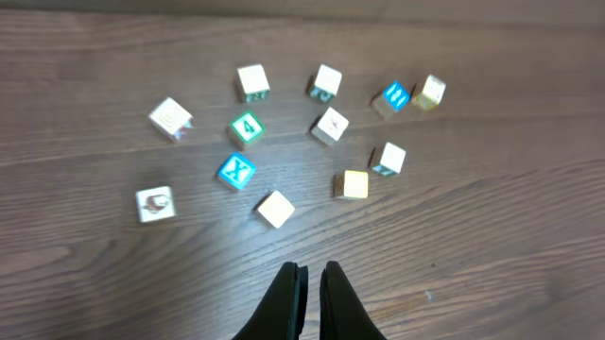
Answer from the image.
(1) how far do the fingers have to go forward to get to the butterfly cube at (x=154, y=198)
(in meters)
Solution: 0.187 meters
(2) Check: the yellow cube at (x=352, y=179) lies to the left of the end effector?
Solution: No
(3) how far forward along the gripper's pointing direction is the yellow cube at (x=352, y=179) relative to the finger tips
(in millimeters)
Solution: 252 millimeters
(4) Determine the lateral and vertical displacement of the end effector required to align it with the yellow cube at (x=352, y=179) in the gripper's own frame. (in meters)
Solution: 0.058 meters right / 0.098 meters down
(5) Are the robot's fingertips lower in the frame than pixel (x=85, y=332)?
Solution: No
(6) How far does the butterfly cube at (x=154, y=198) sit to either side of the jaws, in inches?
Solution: 5.8 inches left
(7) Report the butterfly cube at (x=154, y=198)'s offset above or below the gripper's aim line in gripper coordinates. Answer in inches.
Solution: 3.3 inches down
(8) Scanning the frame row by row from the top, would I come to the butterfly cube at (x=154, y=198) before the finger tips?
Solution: Yes
